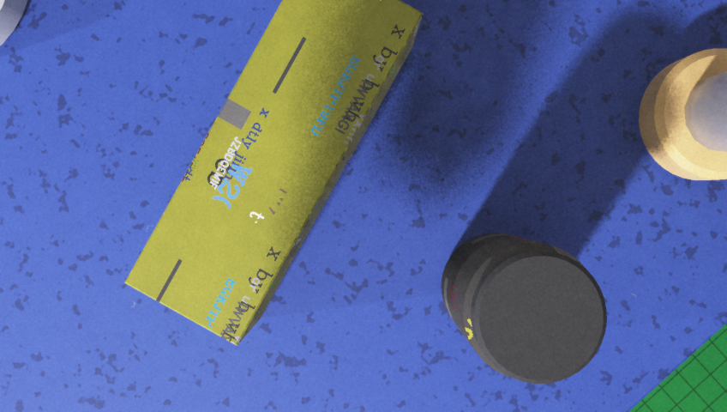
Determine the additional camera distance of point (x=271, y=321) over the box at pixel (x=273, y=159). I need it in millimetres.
98 millimetres
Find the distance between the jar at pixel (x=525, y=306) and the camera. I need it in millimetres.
373 millimetres
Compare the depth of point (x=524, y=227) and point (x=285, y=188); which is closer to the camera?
point (x=285, y=188)
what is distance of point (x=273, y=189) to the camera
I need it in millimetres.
413 millimetres
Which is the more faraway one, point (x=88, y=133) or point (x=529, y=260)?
point (x=88, y=133)
